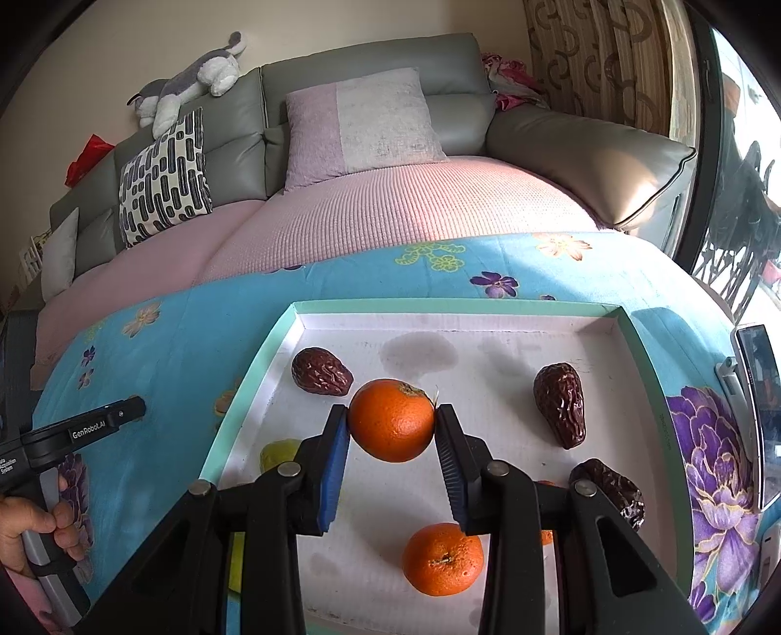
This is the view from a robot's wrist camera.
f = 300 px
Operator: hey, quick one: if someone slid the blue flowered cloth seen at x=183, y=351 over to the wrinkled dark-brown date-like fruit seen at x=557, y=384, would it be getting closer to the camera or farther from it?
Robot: closer
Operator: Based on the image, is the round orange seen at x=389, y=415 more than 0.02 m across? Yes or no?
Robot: yes
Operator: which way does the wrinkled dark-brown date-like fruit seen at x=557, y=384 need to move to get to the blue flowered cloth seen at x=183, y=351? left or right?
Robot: left
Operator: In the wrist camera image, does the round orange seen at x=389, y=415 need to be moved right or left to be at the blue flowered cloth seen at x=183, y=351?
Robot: left
